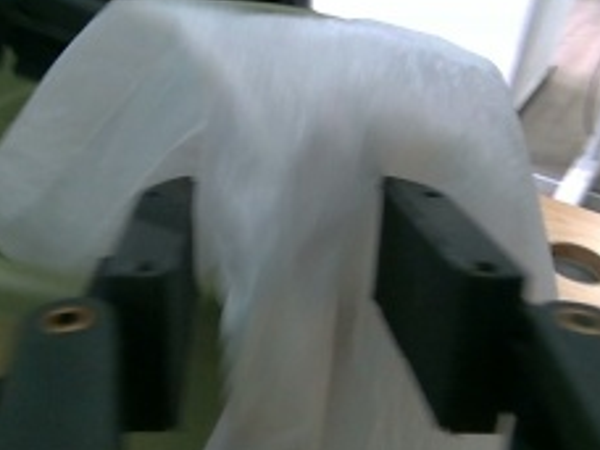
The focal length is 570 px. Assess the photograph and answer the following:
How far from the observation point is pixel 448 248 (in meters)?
0.08

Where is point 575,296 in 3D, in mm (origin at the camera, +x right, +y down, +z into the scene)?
(191, 49, 427)

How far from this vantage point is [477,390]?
0.261 feet

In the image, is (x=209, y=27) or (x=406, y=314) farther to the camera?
(x=209, y=27)

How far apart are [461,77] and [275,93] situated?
5.2cm

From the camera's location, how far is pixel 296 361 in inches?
4.12

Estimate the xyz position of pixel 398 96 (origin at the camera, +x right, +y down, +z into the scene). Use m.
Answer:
(0.020, -0.027, 0.120)

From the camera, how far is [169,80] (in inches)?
4.98

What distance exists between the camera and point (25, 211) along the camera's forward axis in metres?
0.16

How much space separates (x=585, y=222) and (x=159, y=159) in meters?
0.47

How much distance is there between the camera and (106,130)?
0.463 ft

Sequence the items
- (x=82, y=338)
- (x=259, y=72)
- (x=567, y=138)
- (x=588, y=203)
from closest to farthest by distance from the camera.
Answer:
(x=82, y=338), (x=259, y=72), (x=588, y=203), (x=567, y=138)

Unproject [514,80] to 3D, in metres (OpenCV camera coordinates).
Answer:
(0.650, -0.445, 1.804)

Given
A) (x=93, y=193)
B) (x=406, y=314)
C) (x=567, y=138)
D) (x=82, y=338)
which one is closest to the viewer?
(x=82, y=338)

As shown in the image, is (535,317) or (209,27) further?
(209,27)

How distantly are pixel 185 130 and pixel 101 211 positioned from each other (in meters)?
0.04

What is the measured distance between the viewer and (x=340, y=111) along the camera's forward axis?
0.11 m

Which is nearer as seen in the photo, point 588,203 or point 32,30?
point 32,30

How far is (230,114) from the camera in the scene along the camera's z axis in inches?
4.30

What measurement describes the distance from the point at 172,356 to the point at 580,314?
5.1 cm

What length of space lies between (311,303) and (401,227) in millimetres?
24

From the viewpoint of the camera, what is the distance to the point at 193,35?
12.6 centimetres
